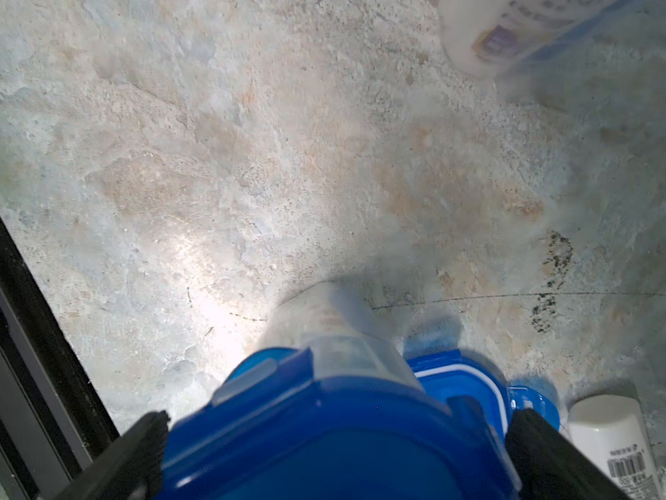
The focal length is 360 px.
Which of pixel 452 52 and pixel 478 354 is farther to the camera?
pixel 478 354

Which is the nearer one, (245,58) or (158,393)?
(245,58)

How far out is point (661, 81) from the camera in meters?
0.203

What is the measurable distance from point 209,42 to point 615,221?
10.08 inches

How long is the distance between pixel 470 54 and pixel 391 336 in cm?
15.1

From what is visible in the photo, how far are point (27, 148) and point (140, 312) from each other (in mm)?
112

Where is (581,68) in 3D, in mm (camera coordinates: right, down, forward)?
(143, -97, 202)

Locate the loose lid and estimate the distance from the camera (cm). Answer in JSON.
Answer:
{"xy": [462, 379], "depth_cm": 22.0}

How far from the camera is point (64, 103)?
0.680 feet

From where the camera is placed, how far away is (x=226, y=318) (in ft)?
0.726

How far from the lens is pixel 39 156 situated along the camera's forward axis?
0.211 m

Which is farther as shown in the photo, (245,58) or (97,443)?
(97,443)

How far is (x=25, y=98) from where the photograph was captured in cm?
20.7

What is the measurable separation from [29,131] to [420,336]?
0.844ft

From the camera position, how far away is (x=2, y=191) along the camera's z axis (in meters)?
0.214

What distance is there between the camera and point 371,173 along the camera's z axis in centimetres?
21.0

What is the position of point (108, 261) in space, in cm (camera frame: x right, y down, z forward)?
(-13.4, 0.6, 21.8)

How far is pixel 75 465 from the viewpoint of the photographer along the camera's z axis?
0.234m
